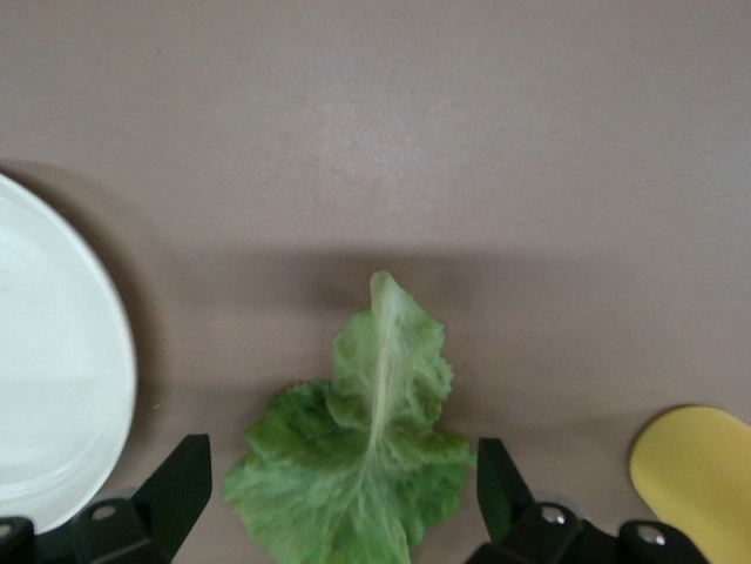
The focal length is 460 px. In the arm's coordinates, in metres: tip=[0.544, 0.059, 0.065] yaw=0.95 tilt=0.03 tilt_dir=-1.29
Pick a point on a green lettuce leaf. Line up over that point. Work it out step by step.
Green lettuce leaf: pixel (347, 472)
Where the gripper would land: (357, 389)
Gap right in the picture ≈ -0.005 m
Gap up in the picture ≈ -0.042 m
Picture right, in the arm's axes = (cos(yaw), sin(yaw)) = (cos(0.95), sin(0.95)) = (0.582, 0.813)
Picture up, in the arm's axes = (-sin(yaw), cos(yaw)) = (-0.813, 0.582)
Move = gap right × picture right + gap up × picture up = -0.005 × (0.582, 0.813) + (-0.042) × (-0.813, 0.582) = (0.031, -0.029) m
Target = tip + move = (0.544, 0.059) + (0.031, -0.029) = (0.575, 0.030) m
Distance to move = √(0.031² + (-0.029)²) = 0.042 m
Lined up to begin with (within 0.02 m)? 0.042 ≥ 0.02, so no
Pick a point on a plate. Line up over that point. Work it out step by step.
Plate: pixel (66, 340)
Where the gripper would land: (357, 389)
Gap right in the picture ≈ -0.146 m
Gap up in the picture ≈ 0.024 m
Picture right, in the arm's axes = (cos(yaw), sin(yaw)) = (cos(0.95), sin(0.95)) = (0.582, 0.813)
Picture up, in the arm's axes = (-sin(yaw), cos(yaw)) = (-0.813, 0.582)
Move = gap right × picture right + gap up × picture up = -0.146 × (0.582, 0.813) + 0.024 × (-0.813, 0.582) = (-0.104, -0.105) m
Target = tip + move = (0.544, 0.059) + (-0.104, -0.105) = (0.440, -0.046) m
Distance to move = √((-0.104)² + (-0.105)²) = 0.148 m
Lined up to begin with (within 0.02 m)? 0.148 ≥ 0.02, so no
